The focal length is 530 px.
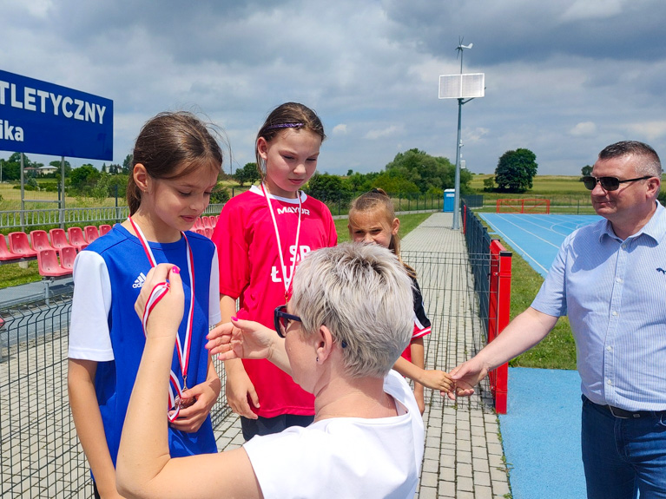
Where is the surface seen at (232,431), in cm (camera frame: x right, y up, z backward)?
(-99, -179, -518)

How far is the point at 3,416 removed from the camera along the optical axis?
527 centimetres

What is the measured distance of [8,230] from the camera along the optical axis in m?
17.5

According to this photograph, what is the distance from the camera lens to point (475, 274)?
37.9 ft

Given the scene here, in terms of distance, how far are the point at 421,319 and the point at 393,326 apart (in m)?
1.82

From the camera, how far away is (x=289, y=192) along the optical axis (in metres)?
2.46

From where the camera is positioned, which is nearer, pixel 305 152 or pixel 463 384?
pixel 305 152

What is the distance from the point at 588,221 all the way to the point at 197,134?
47988 millimetres

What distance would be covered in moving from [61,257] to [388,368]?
1085cm

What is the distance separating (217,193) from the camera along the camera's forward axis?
3167 cm

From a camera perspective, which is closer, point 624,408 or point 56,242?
point 624,408

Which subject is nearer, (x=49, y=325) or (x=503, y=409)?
(x=503, y=409)

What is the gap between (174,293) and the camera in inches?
51.0

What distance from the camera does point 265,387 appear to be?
7.77 ft

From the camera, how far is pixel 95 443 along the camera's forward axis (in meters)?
1.57

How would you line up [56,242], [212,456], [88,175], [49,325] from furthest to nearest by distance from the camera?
[88,175], [56,242], [49,325], [212,456]

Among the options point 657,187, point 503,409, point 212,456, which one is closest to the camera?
point 212,456

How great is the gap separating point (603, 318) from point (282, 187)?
1686mm

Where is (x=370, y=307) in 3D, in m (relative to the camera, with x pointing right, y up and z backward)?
(0.10, -0.15, -1.35)

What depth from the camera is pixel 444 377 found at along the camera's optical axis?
2731 millimetres

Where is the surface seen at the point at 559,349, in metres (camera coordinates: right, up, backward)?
(3.40, -1.50, -7.83)

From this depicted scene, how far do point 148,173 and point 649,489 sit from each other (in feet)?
8.37

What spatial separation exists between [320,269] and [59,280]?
11668 mm
